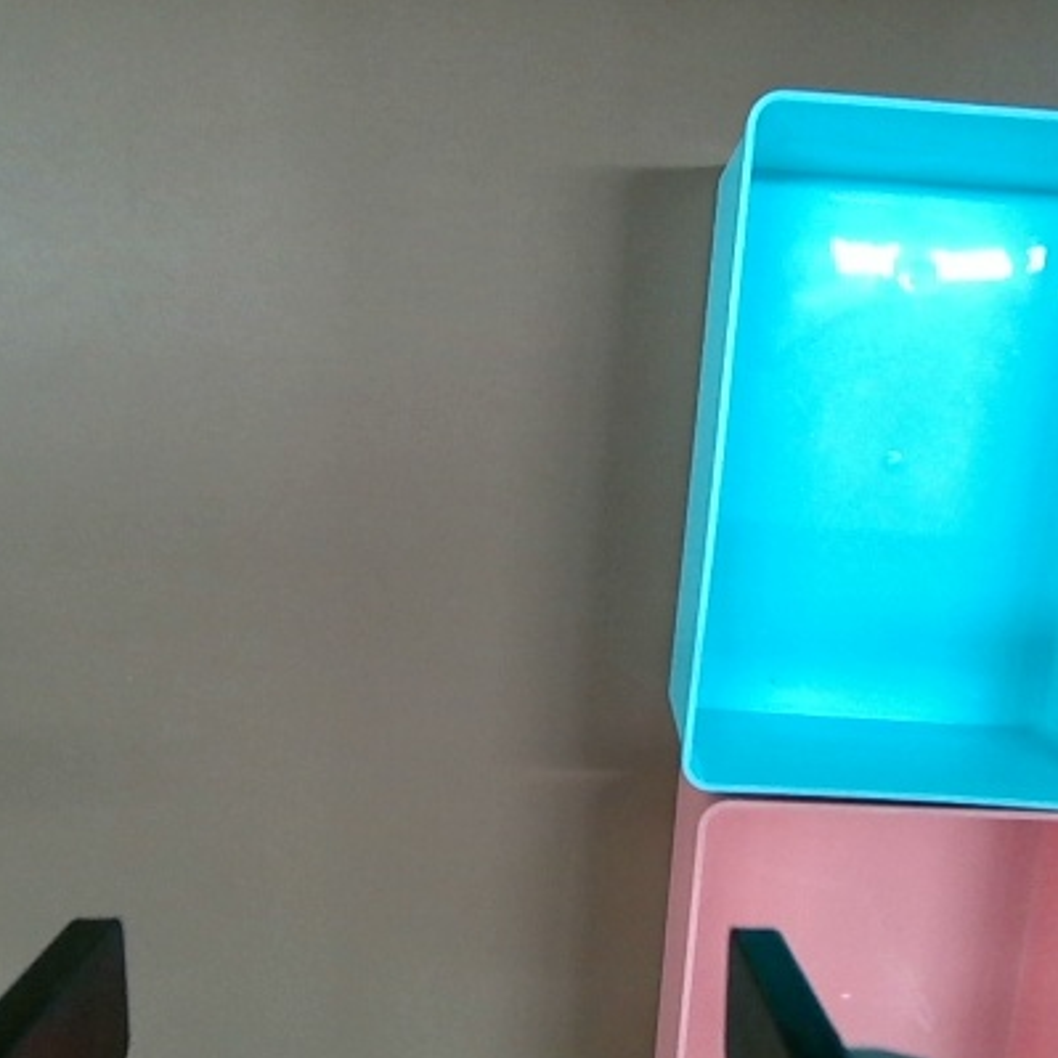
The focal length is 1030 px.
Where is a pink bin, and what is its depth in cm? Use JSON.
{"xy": [982, 942], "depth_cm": 61.8}
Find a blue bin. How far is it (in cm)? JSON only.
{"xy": [977, 351], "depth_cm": 55.8}
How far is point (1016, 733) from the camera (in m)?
0.593
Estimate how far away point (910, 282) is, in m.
0.552
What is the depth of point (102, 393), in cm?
55.9
